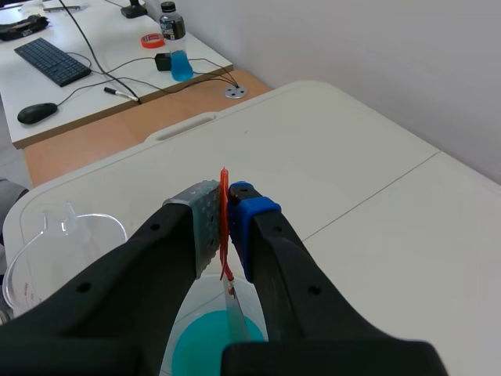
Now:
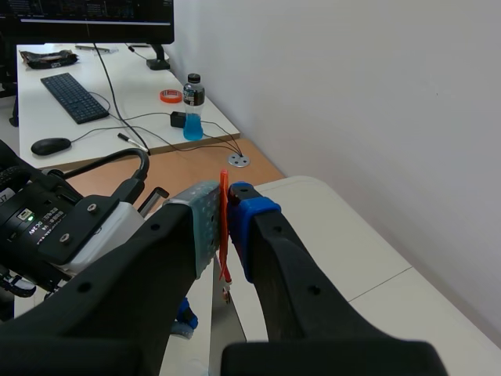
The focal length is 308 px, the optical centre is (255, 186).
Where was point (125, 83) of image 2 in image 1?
[102, 36]
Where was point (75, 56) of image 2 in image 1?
[45, 18]
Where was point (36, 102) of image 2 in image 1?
[13, 73]
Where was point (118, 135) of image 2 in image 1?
[104, 89]
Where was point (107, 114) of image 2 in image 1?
[89, 71]
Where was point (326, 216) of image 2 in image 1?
[334, 116]
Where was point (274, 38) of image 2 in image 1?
out of view
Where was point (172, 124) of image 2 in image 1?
[159, 69]
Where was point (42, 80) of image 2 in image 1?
[16, 50]
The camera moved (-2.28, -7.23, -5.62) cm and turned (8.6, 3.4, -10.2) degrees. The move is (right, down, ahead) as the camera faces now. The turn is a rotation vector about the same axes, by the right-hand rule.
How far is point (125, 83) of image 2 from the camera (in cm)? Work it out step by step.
Same point in image 1: (102, 36)
Lens distortion: small
Corrected for the turn = (102, 36) rotated by (-8.6, -3.4, 10.2) degrees = (114, 61)
Shift in y = 61 − 83 = -22 px
Pixels from centre = 61 − 186 = -125 px
Depth = (focal length × move down − pixels from centre × move ahead) / shift = (308 × (-7.23) − (-125) × (-5.62)) / (-22) = (-2226.84 − 702.5) / (-22) = -2929.34 / (-22) = 133.2 cm
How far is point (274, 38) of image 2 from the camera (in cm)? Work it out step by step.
Same point in image 1: out of view, so can't triangulate
Depth by eye ≈ 88.0 cm
